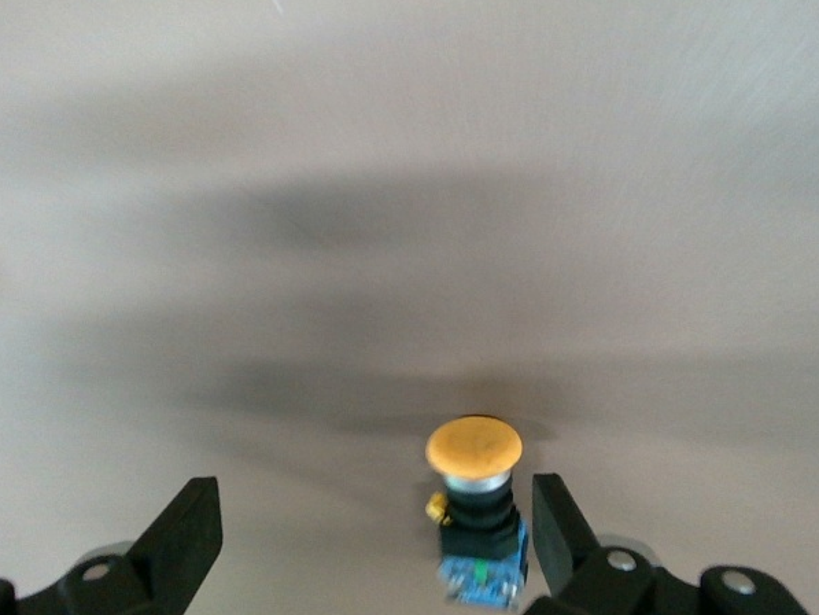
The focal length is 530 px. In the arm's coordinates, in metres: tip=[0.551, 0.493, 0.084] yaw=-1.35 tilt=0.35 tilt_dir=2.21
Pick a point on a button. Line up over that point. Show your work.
Button: pixel (475, 508)
Where the gripper would land: (445, 375)
Error right in the picture ≈ 0.020 m
Error up in the picture ≈ -0.047 m
Picture right, in the arm's axes = (cos(yaw), sin(yaw)) = (cos(-1.35), sin(-1.35)) = (0.219, -0.976)
Picture up, in the arm's axes = (-sin(yaw), cos(yaw)) = (0.976, 0.219)
Move = error right × picture right + error up × picture up = 0.020 × (0.219, -0.976) + (-0.047) × (0.976, 0.219) = (-0.041, -0.030) m
Target = tip + move = (0.551, 0.493) + (-0.041, -0.030) = (0.510, 0.463) m
Distance to move = √((-0.041)² + (-0.030)²) = 0.051 m
Lined up to begin with (within 0.02 m)? 0.051 ≥ 0.02, so no
